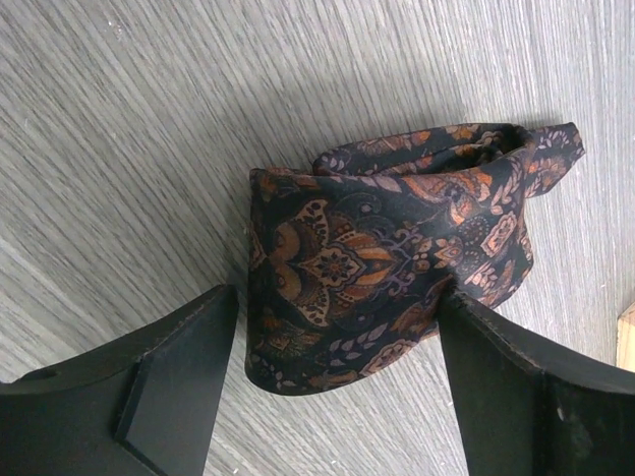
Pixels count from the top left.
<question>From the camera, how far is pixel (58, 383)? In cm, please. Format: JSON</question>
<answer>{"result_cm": 6.9}</answer>
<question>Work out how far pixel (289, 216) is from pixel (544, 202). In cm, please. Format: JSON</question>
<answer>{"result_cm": 16.7}</answer>
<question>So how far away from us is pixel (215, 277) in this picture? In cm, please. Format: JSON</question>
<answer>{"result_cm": 15.0}</answer>
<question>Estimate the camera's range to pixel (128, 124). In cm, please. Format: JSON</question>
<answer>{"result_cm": 12.2}</answer>
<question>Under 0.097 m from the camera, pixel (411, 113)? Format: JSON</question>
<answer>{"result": false}</answer>
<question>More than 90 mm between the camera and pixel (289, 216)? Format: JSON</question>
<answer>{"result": true}</answer>
